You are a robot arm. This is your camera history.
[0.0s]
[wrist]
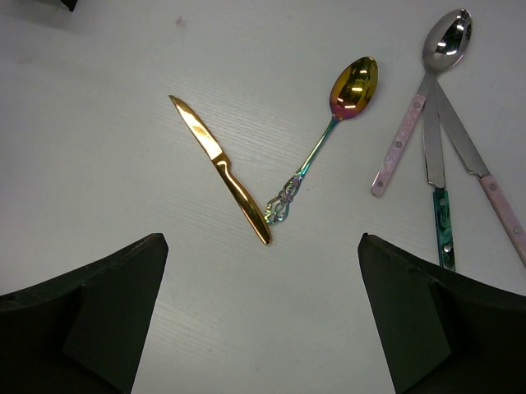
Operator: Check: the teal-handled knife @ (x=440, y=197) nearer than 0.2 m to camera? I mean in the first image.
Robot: No.
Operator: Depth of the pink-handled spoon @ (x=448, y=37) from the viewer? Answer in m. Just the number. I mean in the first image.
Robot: 0.326
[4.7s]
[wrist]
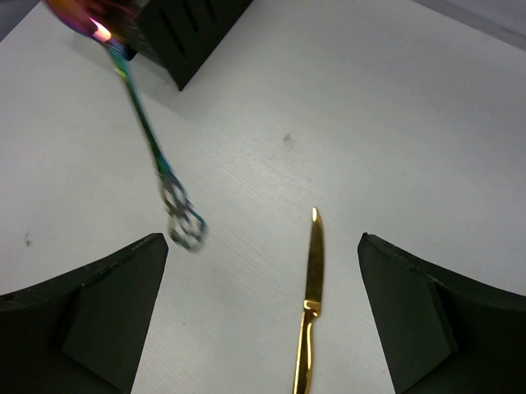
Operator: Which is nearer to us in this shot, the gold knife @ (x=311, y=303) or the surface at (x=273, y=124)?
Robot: gold knife @ (x=311, y=303)
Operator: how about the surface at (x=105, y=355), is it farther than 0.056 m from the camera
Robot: Yes.
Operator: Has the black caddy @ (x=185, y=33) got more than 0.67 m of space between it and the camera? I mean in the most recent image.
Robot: No.
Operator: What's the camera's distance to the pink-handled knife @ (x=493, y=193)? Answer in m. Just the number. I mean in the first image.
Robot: 0.314
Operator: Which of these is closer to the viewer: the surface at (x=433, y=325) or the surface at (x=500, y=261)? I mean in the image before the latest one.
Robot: surface at (x=433, y=325)
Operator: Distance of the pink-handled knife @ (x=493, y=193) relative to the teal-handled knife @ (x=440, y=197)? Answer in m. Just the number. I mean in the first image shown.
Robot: 0.049
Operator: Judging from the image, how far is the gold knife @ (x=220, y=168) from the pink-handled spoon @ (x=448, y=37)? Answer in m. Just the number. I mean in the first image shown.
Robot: 0.274
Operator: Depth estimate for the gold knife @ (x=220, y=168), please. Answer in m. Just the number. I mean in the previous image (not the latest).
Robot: 0.370
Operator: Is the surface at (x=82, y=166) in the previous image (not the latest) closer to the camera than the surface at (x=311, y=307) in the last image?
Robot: No.
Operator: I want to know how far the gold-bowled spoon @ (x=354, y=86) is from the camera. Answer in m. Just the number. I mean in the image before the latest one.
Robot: 0.333
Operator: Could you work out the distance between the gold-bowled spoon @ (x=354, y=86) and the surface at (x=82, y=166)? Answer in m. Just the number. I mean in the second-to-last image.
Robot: 0.338
